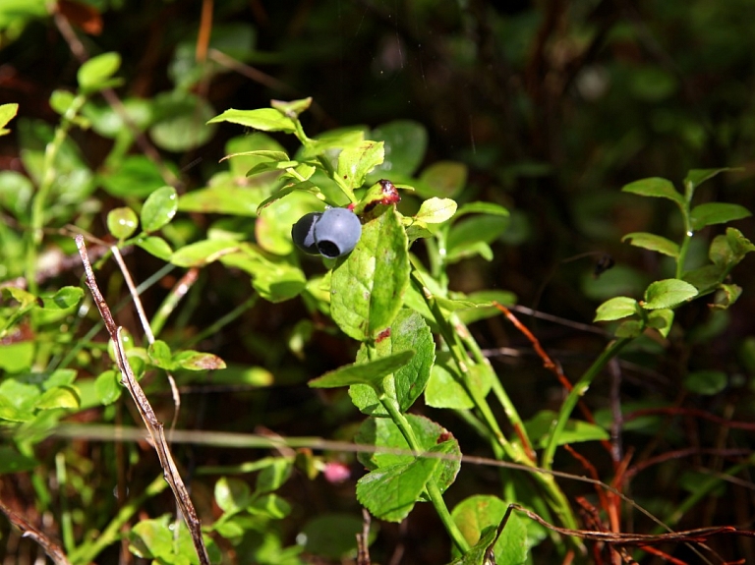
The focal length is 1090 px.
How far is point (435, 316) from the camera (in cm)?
17.9
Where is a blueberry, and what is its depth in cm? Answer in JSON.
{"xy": [337, 232], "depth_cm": 15.4}
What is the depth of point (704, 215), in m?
0.193
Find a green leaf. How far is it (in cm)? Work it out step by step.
Position in the image: (372, 279)
Opposite edges: (352, 337), (394, 208)
Span in the image = √((394 − 352)² + (337 − 208)²) = 136 px
True span ≈ 2.0 cm
Depth = focal length × true span ÷ span in the image = 1090 × 2.0 ÷ 136 = 16.0 cm
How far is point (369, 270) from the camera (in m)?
0.161
